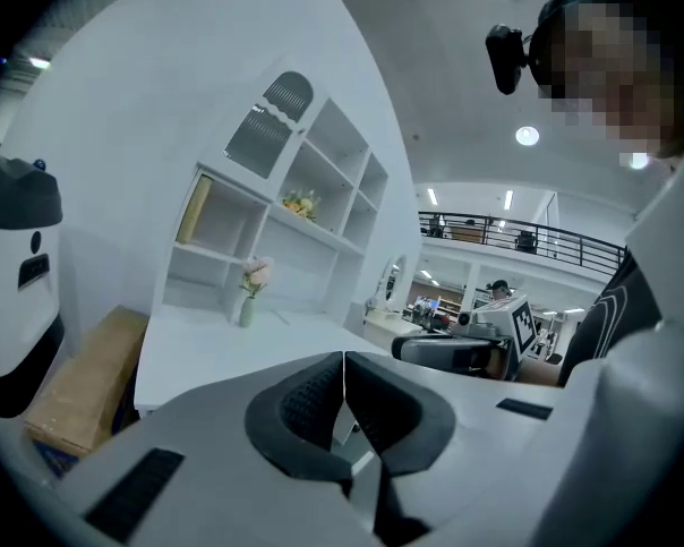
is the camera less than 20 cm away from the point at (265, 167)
Nope.
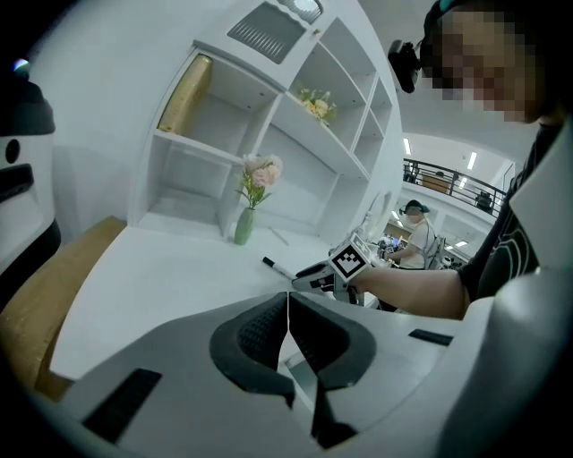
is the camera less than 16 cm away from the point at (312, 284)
Nope.
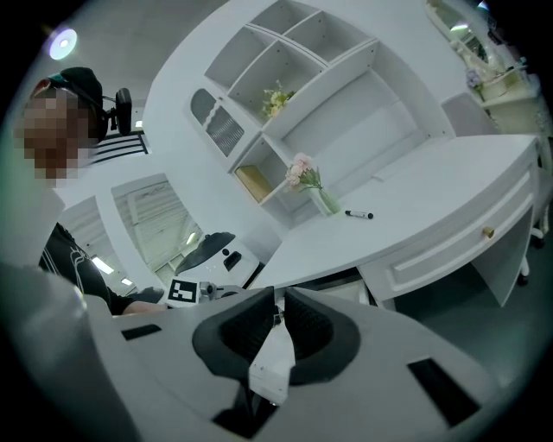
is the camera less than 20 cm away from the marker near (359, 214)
Nope.
